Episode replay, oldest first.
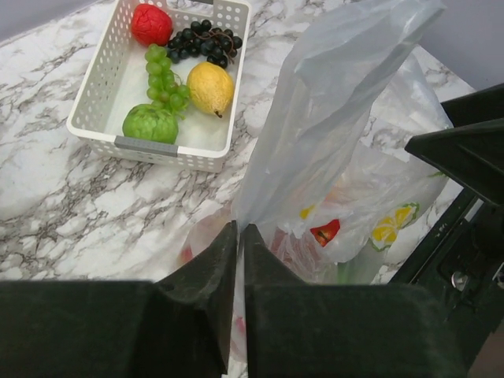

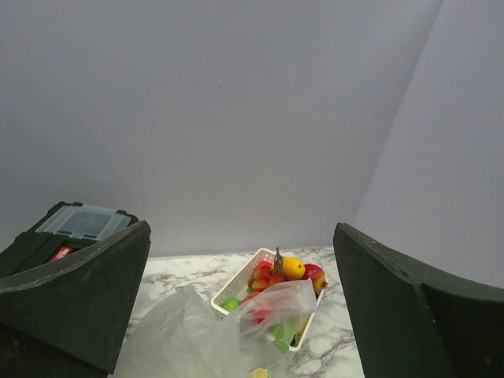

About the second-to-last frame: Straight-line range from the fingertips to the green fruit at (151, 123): 315 mm.
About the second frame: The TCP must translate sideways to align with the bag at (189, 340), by 81 mm left.
